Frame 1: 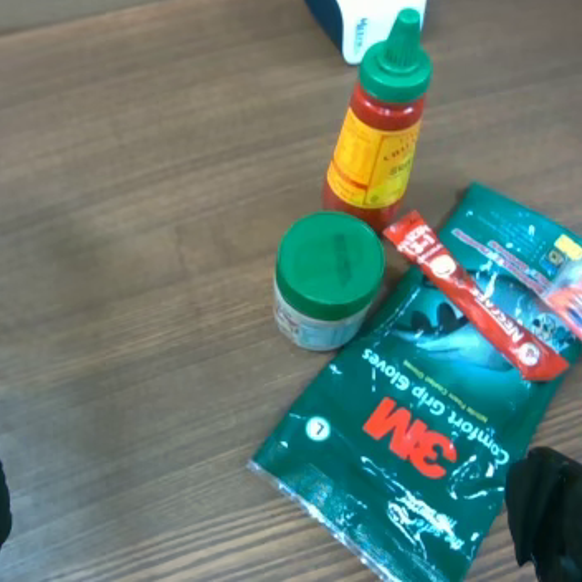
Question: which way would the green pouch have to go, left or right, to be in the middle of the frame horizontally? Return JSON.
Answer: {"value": "left"}

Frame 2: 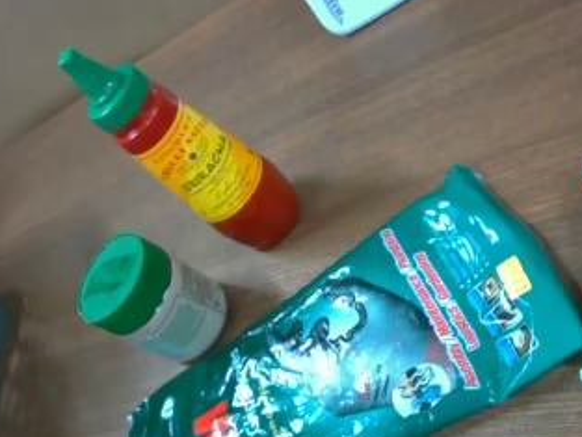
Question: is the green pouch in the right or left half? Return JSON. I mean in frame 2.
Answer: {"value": "right"}

